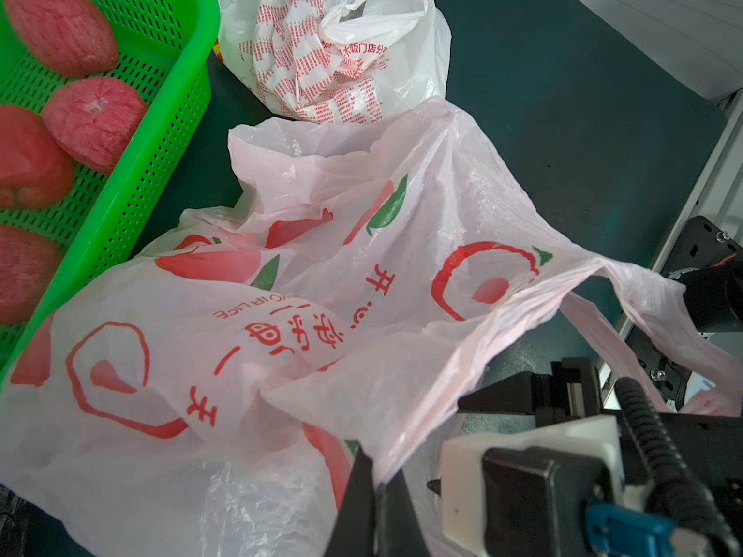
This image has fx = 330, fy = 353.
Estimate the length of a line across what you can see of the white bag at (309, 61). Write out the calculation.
Actual size: about 21.7 cm
Opposite edges: (223, 61), (448, 61)
Size in the image = 448 - 223 = 225 px
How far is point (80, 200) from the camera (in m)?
0.29
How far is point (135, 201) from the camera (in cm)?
26.4
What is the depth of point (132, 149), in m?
0.23
